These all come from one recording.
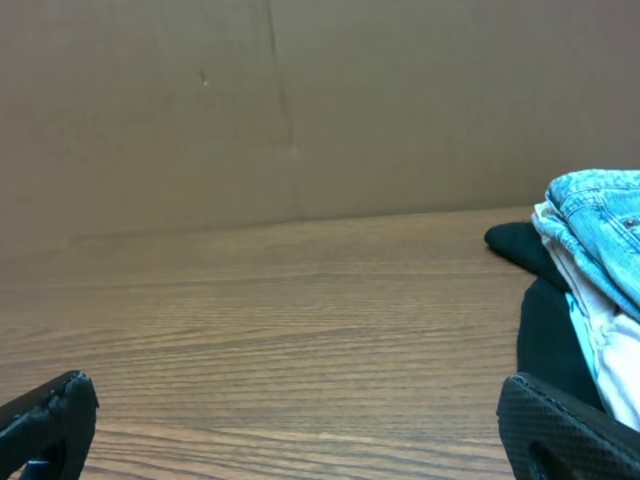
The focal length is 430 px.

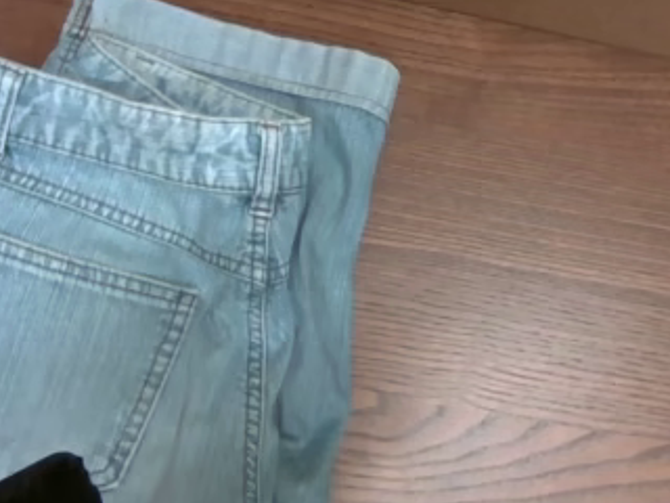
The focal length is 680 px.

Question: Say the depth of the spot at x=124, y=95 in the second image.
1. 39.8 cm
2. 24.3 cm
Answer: 1

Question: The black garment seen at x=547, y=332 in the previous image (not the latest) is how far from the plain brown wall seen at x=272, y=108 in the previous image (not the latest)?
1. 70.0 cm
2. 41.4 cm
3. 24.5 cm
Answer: 2

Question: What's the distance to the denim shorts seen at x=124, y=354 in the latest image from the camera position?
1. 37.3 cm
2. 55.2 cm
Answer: 1

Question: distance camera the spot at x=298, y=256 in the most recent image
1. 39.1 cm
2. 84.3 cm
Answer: 1

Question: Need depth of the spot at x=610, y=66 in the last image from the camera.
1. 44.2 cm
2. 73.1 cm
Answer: 1

